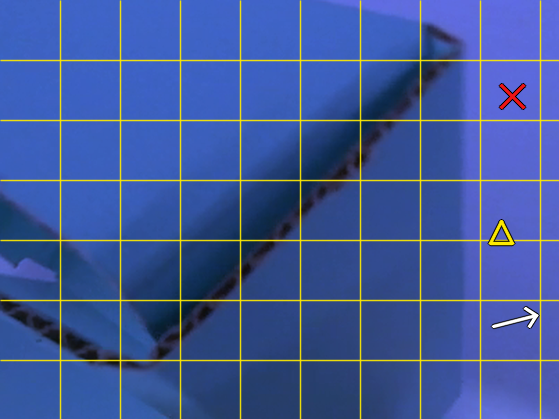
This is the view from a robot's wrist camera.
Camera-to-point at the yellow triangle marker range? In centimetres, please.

The camera is 15.0 centimeters from the point at the yellow triangle marker.

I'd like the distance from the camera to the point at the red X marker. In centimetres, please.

15.8 centimeters or so.

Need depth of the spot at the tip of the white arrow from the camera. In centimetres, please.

About 14.0 centimeters.

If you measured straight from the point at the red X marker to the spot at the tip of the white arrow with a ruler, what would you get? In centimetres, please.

Close to 6.4 centimeters.

